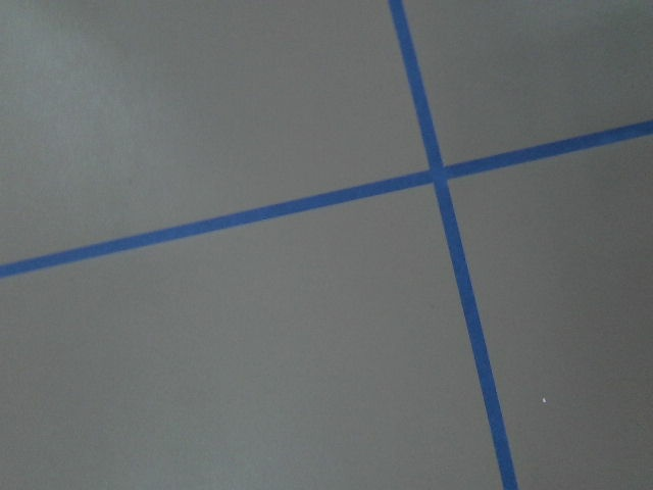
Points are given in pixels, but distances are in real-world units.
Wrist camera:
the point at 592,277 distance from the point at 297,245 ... 21.4 centimeters
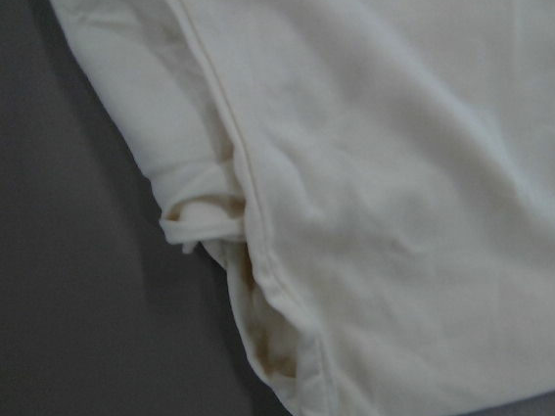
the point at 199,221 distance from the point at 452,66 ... 10.9 centimeters
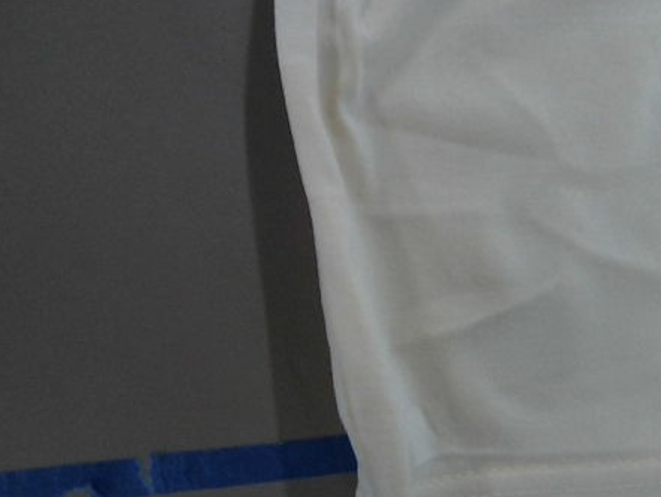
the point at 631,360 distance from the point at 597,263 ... 3.1 centimeters
